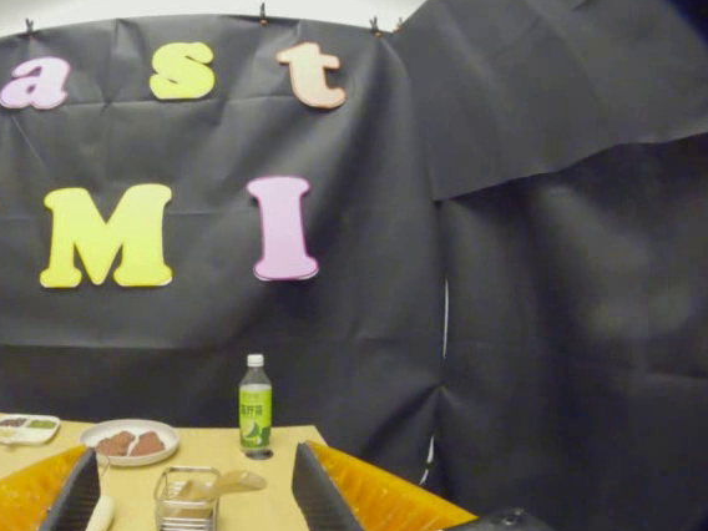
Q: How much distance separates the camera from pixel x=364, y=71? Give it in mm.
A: Close to 1214 mm.
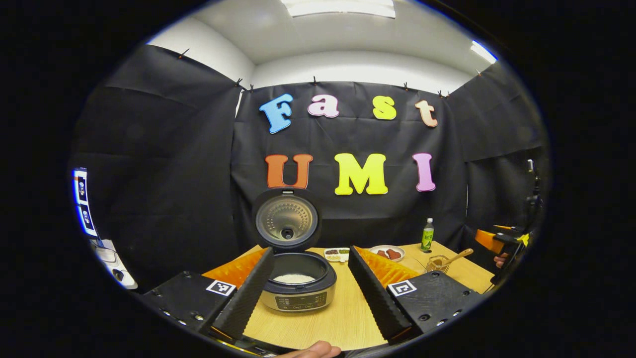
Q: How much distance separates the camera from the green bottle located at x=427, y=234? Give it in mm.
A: Close to 604 mm.
